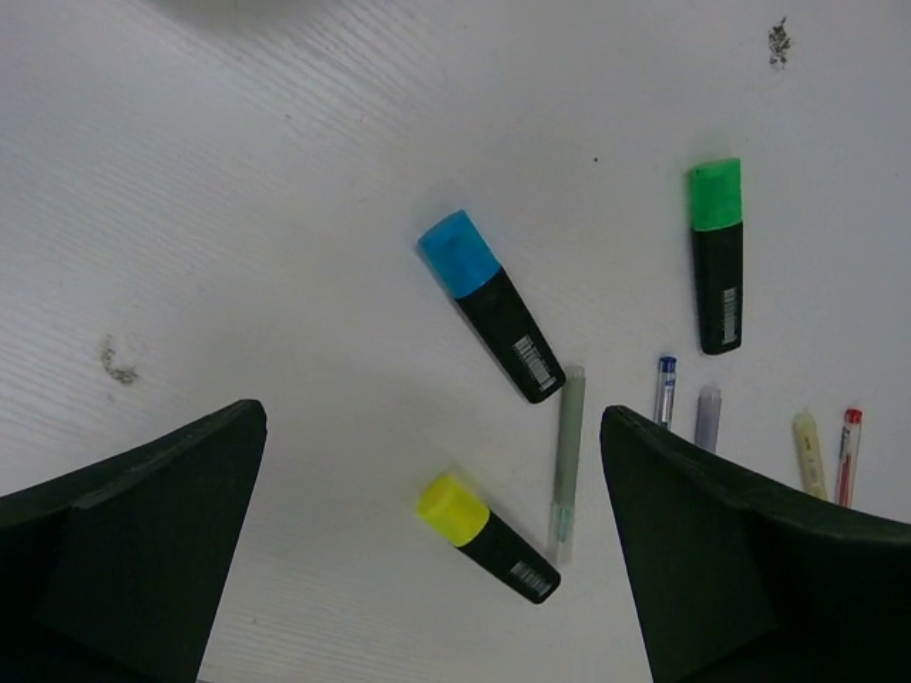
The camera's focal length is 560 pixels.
Query: Say the depth of the yellow highlighter near column 450, row 508. Answer in a sentence.
Result: That's 28.0 cm.
Query: If the jaws kept going straight ahead, would they pass within 2 cm of the blue-capped highlighter near column 457, row 252?
Result: No
Query: What is the Euclidean distance from the gripper fingertips to the grey pen near column 574, row 390? Tell me briefly.
Result: Looks like 16.4 cm.
Query: How far is the blue pen near column 669, row 363 beyond where the jaws currently end, along the gripper axis? Tell me briefly.
Result: 11.1 cm from the fingertips.
Query: How far ahead along the tool axis is the green highlighter near column 716, row 199 from the TCP? Tell me briefly.
Result: 15.6 cm.
Query: The yellow highlighter near column 450, row 508 sideways from the fingers: how far? Tell me briefly.
Result: Roughly 0.6 cm right.
